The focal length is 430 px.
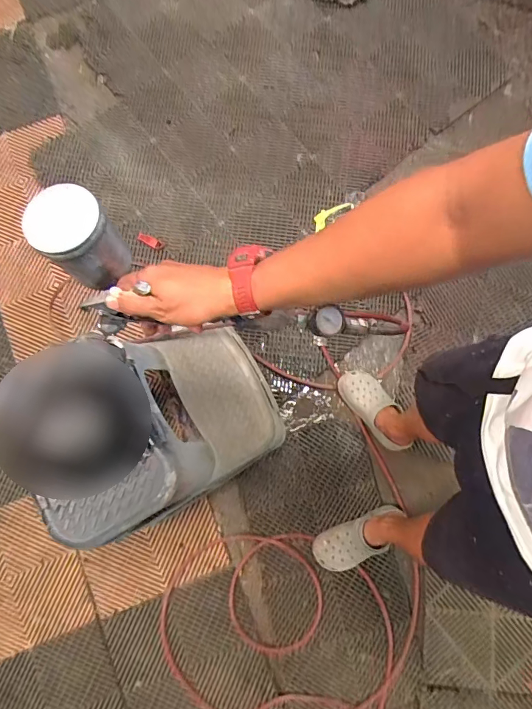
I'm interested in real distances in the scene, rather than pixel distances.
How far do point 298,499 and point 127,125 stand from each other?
4.531 ft

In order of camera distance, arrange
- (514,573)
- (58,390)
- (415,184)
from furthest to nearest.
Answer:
(58,390)
(514,573)
(415,184)

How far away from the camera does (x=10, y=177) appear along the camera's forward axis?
1.46 meters

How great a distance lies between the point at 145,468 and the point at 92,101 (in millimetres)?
1402

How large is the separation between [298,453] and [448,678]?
2.439 feet

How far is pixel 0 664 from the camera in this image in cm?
120.2

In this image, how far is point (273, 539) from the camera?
4.145 ft

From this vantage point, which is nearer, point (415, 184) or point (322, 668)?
point (415, 184)

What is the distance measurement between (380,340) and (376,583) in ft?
2.40

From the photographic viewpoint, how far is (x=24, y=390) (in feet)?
2.29

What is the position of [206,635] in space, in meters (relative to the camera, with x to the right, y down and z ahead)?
(-0.171, 0.801, 1.227)

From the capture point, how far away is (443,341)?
139.0 centimetres

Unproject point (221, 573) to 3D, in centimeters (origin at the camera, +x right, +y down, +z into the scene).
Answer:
(-13.0, 64.4, 126.7)

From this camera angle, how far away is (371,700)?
119.8 centimetres

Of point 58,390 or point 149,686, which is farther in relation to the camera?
point 149,686

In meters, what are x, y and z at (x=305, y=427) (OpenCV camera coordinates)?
(0.121, 0.224, 1.326)

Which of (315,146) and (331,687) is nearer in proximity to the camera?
(331,687)

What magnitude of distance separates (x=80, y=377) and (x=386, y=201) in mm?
604

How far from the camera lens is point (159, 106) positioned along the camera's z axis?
1522 millimetres

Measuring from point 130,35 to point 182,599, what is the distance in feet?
6.26

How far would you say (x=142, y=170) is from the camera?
1459mm

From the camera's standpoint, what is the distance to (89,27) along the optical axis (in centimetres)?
156.5

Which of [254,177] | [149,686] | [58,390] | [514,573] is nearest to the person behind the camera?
[514,573]
